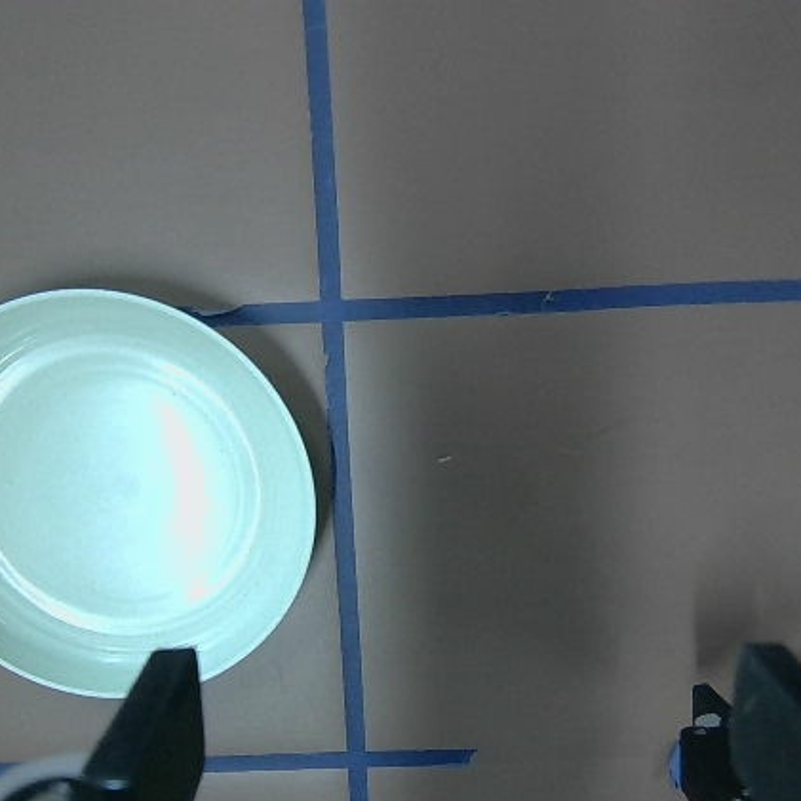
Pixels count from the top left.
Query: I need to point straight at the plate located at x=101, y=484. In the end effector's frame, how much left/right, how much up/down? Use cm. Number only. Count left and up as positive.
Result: (16.1, -3.1)
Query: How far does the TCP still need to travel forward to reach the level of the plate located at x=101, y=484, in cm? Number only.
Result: 26.4
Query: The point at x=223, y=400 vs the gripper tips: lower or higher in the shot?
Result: higher
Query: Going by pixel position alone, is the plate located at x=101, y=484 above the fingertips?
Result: yes
